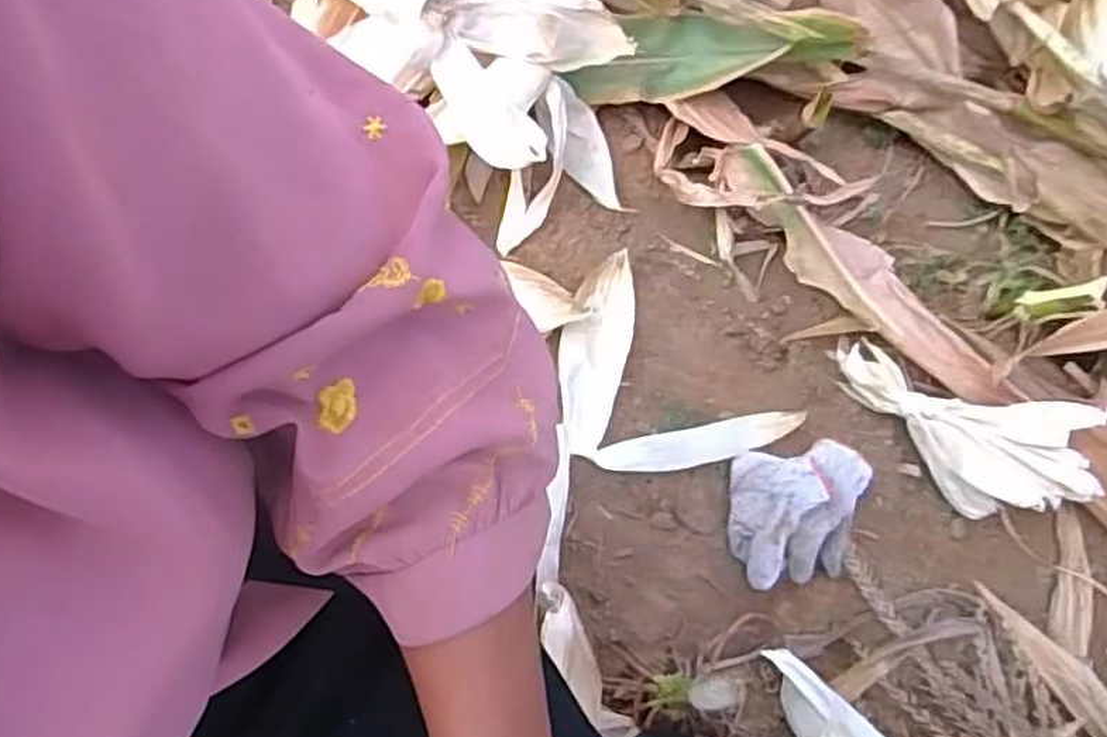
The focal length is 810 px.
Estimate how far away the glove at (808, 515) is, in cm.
82.3
